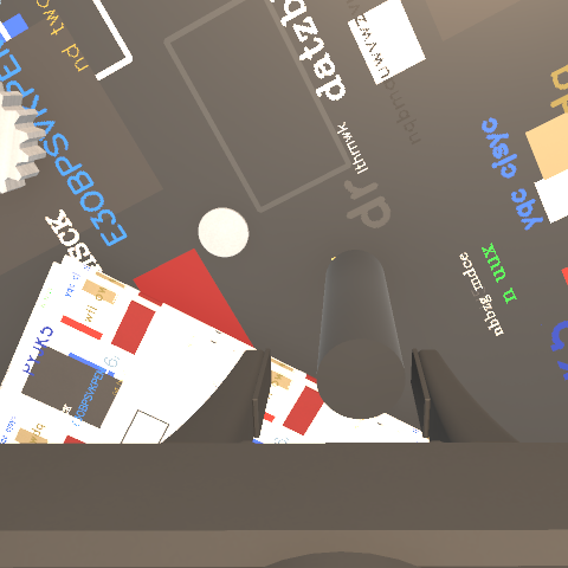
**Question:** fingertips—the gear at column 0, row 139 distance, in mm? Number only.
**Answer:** 140

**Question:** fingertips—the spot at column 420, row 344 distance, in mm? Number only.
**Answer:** 76

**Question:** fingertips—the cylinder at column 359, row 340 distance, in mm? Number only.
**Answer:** 26

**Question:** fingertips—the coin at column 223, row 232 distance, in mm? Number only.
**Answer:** 81

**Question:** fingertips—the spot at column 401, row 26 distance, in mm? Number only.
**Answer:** 117

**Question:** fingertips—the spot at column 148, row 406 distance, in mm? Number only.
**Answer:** 104

